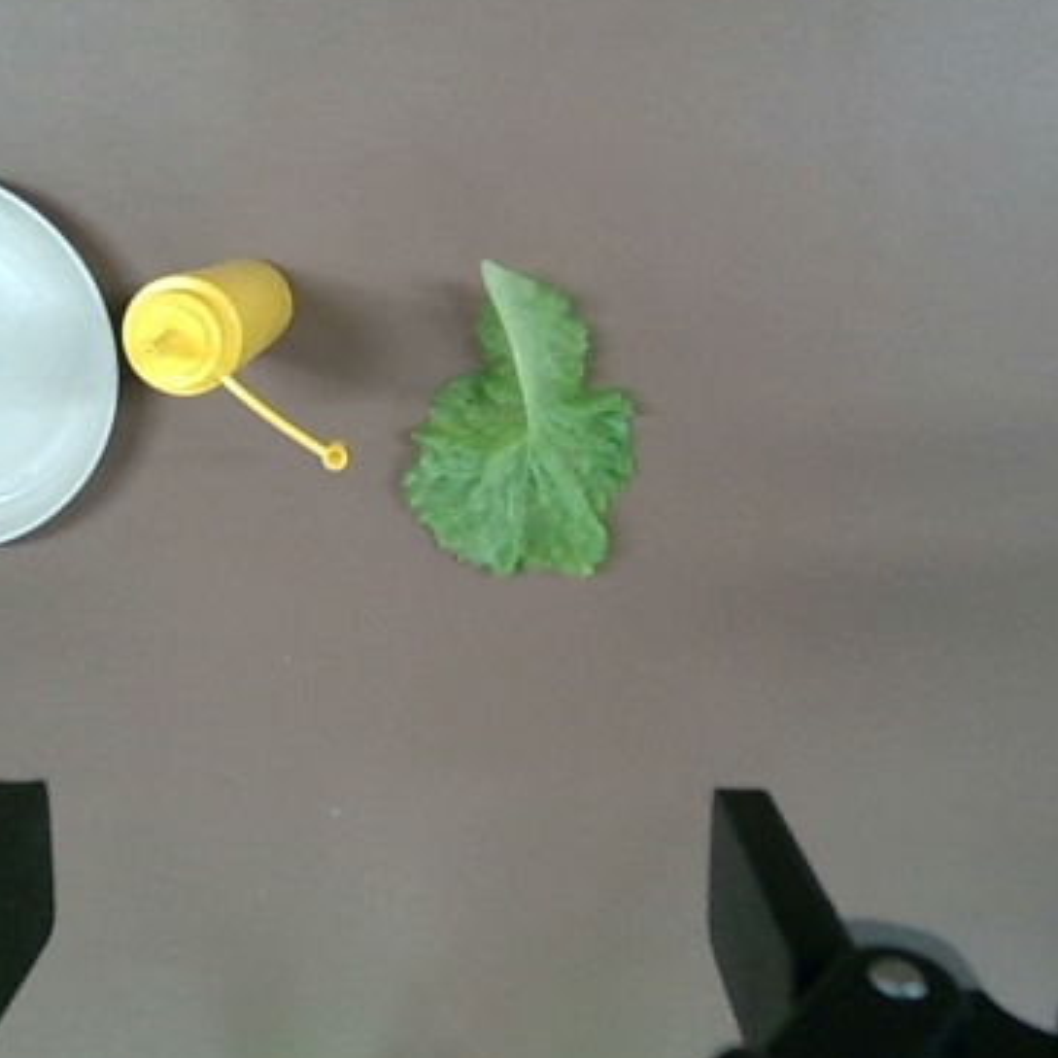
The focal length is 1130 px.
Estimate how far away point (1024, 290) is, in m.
0.570
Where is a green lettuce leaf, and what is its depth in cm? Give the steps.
Pixel: (526, 450)
Endpoints: (480, 567), (579, 321)
Apparent span = √((579 - 480)² + (567 - 321)²) = 265 px
Physical span ≈ 13.9 cm
Distance from the camera = focal length · physical span / apparent span = 1130 · 13.9 / 265 = 59.3 cm
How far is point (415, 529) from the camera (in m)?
0.603
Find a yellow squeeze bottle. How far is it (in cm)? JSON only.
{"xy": [202, 324], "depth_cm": 42.9}
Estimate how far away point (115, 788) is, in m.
0.638
